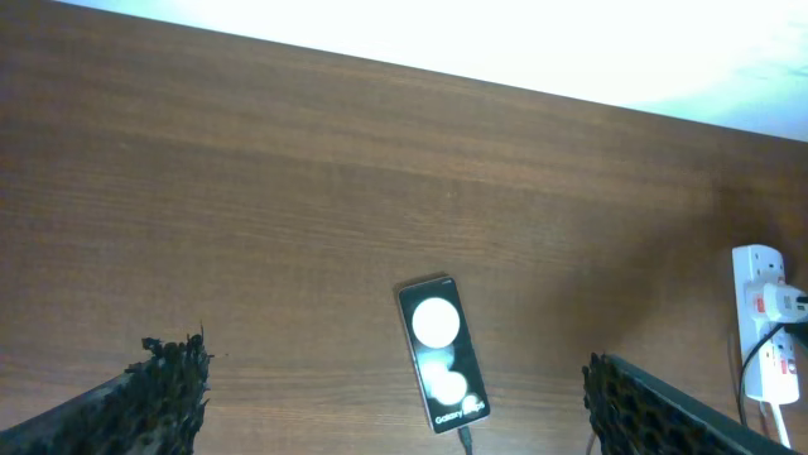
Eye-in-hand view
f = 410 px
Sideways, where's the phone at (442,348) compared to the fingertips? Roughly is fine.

43 mm right.

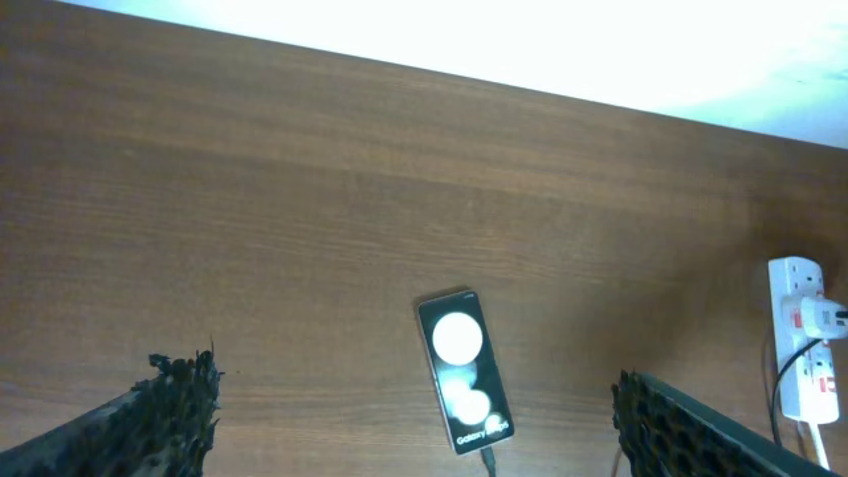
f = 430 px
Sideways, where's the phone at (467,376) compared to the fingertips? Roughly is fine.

46 mm right.

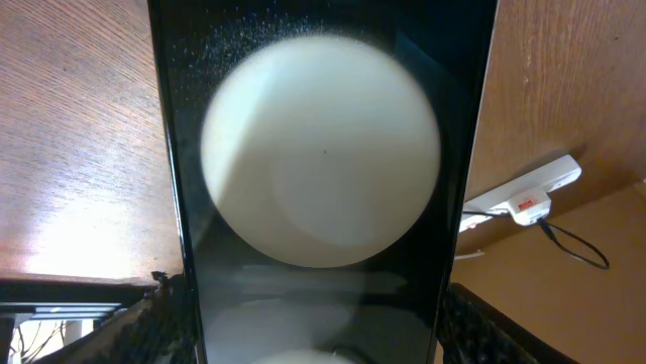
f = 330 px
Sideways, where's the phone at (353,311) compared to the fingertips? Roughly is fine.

9 mm right.

